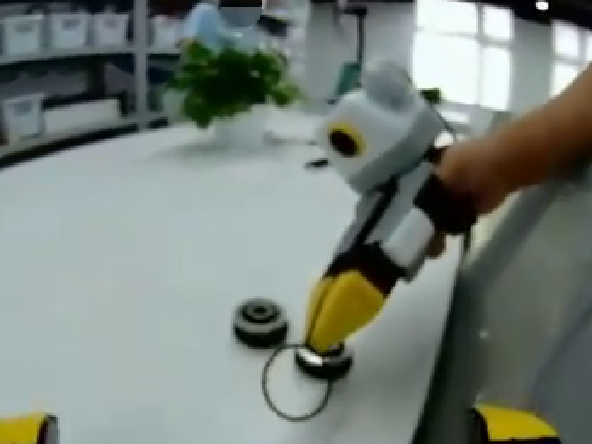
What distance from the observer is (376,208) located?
0.250 metres

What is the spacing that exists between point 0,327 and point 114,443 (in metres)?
0.183

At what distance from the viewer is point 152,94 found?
2.771 m

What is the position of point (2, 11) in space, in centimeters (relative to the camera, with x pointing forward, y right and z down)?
(156.8, -195.4, -154.9)

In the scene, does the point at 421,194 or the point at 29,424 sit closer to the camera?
the point at 29,424

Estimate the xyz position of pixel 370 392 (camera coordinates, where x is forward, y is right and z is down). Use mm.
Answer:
(227, 54, 116)

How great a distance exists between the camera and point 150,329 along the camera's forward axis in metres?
0.272

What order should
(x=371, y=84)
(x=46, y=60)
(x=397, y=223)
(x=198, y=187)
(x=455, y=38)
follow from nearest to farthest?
(x=397, y=223), (x=371, y=84), (x=198, y=187), (x=46, y=60), (x=455, y=38)

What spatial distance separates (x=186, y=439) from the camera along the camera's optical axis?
0.586ft

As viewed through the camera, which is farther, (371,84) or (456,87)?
(456,87)

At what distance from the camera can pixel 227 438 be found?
185 millimetres

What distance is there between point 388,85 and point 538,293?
202mm

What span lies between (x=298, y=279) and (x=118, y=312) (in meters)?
0.178

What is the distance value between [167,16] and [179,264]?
2885 mm

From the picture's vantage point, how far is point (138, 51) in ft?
7.216

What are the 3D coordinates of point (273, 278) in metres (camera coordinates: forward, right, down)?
(0.361, -0.023, 0.056)

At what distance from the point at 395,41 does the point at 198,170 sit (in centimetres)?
503.9

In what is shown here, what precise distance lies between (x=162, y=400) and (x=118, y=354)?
0.061 meters

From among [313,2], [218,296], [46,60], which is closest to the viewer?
[218,296]

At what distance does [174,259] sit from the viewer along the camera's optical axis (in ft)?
1.260

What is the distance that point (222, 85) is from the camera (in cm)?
86.7

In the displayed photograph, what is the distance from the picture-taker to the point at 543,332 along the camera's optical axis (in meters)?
0.210

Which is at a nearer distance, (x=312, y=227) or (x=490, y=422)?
(x=490, y=422)
